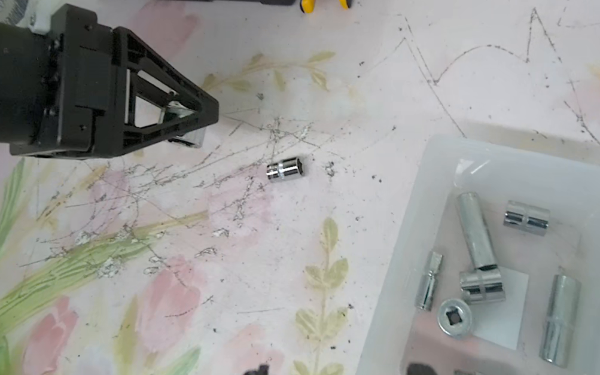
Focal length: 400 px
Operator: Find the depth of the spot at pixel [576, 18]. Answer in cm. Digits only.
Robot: 29.8
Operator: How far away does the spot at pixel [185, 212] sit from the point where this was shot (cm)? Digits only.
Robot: 38.8
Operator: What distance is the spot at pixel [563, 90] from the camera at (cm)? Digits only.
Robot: 28.6
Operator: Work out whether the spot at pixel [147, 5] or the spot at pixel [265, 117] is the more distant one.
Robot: spot at pixel [147, 5]
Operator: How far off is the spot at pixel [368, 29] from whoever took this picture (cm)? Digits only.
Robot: 37.4
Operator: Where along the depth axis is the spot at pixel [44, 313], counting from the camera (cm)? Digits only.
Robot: 41.4
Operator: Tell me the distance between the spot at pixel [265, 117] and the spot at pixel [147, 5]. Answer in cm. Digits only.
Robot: 26.1
